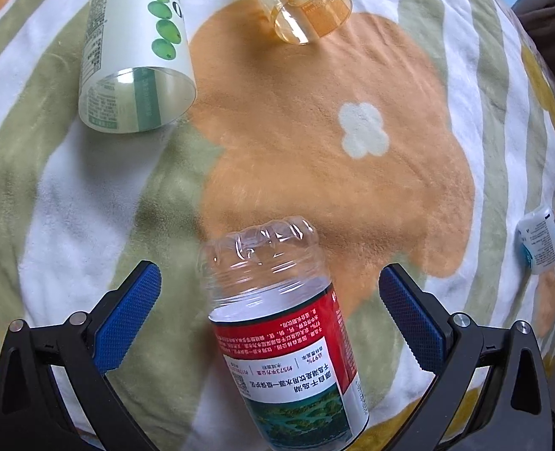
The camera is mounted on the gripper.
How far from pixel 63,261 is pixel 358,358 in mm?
194 millimetres
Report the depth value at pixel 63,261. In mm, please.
110 millimetres
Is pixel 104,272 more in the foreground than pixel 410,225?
yes
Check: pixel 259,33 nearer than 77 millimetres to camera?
no
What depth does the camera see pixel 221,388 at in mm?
130 millimetres
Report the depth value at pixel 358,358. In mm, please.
153 millimetres
